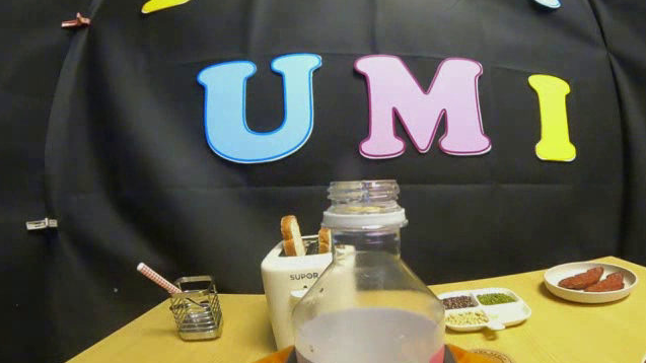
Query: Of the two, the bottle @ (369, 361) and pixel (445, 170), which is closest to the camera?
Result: The bottle @ (369, 361).
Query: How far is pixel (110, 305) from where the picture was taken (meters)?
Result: 0.718 m.
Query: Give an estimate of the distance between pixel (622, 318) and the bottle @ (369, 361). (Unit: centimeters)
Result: 53.4 cm.
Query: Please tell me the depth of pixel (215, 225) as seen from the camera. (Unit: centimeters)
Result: 74.4 cm.
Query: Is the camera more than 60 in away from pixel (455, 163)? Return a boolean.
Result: False
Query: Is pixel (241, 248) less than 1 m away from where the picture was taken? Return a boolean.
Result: True
